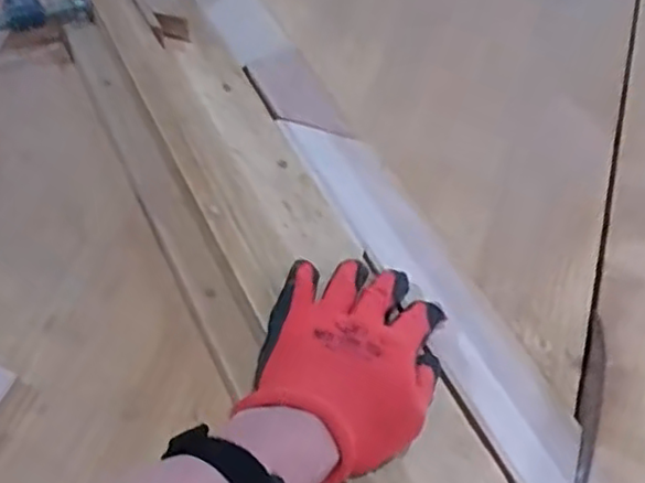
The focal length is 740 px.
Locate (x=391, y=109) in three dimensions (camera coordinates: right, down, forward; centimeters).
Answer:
(6.2, -11.9, 68.9)

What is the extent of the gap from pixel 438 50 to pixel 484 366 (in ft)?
1.21

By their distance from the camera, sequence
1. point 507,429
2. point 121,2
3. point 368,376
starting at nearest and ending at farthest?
point 368,376 < point 507,429 < point 121,2

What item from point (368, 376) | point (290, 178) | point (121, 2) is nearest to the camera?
point (368, 376)

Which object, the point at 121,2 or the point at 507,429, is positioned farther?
the point at 121,2

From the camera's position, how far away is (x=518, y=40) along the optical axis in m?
0.79

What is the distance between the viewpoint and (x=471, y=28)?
0.80m

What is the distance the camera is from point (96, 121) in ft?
2.13

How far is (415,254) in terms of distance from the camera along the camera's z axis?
0.58 m

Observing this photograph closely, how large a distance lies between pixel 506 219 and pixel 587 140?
0.14m

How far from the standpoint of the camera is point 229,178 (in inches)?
22.64

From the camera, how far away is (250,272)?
0.51 meters

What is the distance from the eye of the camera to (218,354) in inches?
20.05

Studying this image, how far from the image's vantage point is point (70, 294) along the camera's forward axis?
54.5 centimetres

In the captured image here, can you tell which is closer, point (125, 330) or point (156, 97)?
point (125, 330)

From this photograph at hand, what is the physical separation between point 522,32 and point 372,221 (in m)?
0.33

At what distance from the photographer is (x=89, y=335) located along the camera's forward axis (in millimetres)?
524

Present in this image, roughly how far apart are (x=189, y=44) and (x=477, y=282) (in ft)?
1.13

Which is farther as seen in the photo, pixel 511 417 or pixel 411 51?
pixel 411 51

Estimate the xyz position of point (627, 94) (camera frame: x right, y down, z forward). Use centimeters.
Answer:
(28.7, -13.8, 74.0)

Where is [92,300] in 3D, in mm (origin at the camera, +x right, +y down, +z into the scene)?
(-174, 44, 541)

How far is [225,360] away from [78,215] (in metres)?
0.19

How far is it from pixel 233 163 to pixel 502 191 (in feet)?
0.74
